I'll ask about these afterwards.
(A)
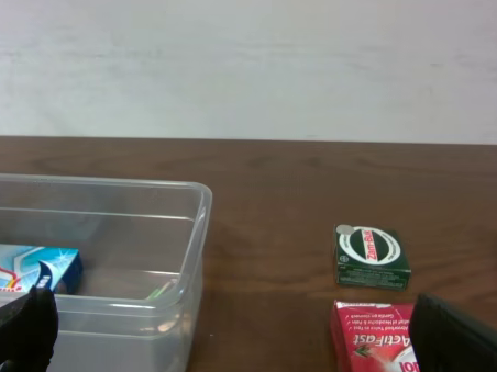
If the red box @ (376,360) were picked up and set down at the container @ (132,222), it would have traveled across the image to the left.
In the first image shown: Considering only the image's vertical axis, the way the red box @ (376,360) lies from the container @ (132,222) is down.
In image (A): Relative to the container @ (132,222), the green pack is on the right in the image.
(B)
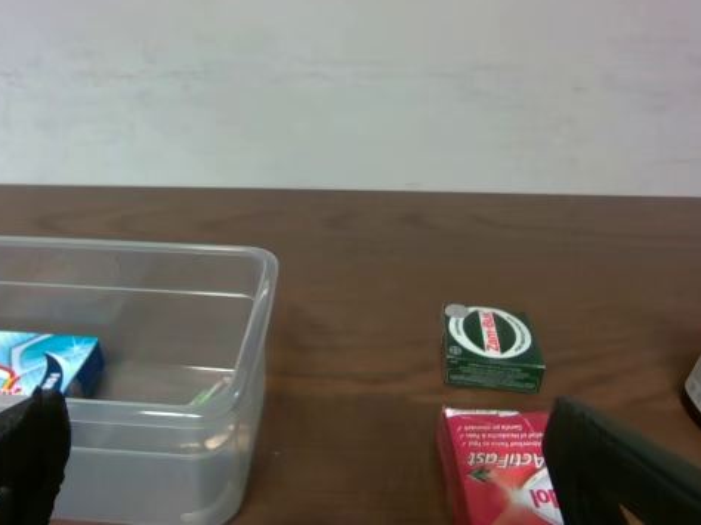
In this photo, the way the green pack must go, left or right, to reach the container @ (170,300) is left.
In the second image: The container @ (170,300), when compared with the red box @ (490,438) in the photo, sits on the left.
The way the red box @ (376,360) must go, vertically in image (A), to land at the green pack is up.
